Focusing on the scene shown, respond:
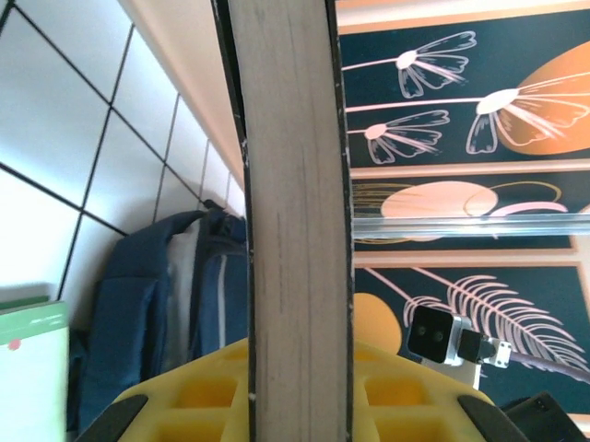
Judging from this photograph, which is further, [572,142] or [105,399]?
[572,142]

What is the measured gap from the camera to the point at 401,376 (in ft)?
0.234

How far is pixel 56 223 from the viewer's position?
257 millimetres

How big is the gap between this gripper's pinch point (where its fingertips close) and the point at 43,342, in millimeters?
211

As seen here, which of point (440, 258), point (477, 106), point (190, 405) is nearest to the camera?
point (190, 405)

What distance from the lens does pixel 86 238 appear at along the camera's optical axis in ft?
0.937

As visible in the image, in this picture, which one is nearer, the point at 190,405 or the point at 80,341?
the point at 190,405

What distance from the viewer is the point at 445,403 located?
0.061m

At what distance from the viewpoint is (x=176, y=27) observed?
0.391m

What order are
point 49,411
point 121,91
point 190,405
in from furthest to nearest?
point 121,91
point 49,411
point 190,405

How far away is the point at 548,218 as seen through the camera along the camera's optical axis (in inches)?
33.83

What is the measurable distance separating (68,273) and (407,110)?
46.8 cm

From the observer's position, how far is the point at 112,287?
27.0 centimetres

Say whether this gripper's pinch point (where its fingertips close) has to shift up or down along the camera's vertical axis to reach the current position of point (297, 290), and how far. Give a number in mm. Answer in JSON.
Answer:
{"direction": "up", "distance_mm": 25}

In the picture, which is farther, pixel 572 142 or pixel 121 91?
pixel 572 142

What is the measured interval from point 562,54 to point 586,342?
657 millimetres

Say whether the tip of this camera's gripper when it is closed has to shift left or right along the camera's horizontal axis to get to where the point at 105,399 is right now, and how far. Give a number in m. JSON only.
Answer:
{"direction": "left", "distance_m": 0.125}

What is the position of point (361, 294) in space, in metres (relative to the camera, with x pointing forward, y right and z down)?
(0.897, 0.169, 0.175)

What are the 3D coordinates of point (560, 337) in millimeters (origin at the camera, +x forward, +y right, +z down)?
(790, 586, 250)

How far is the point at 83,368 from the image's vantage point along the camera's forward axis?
243 millimetres

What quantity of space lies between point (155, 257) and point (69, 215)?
0.231ft

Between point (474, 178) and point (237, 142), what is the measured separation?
46.2cm

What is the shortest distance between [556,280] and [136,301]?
3.008 feet

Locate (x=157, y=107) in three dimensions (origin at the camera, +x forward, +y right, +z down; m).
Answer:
(0.395, -0.148, -0.126)

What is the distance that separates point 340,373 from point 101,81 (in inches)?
13.28

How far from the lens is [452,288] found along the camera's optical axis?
86.5 cm

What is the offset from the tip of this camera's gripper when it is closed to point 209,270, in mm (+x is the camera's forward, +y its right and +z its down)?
(270, -85, 13)
